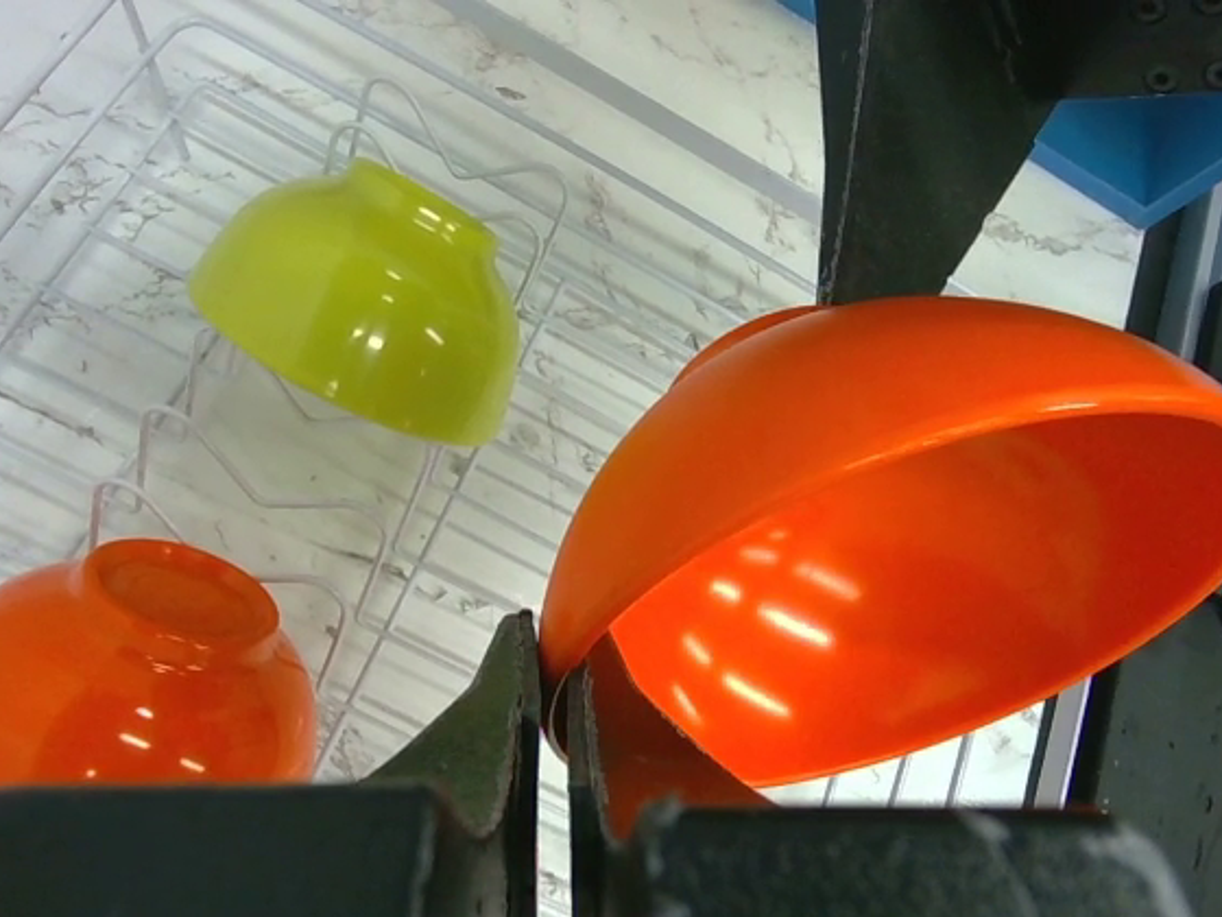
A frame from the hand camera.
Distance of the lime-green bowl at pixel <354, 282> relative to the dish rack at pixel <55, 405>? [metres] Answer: 0.158m.
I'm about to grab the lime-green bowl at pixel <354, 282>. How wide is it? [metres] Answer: 0.098m.
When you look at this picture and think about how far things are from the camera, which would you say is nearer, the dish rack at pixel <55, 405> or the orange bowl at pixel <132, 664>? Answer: The orange bowl.
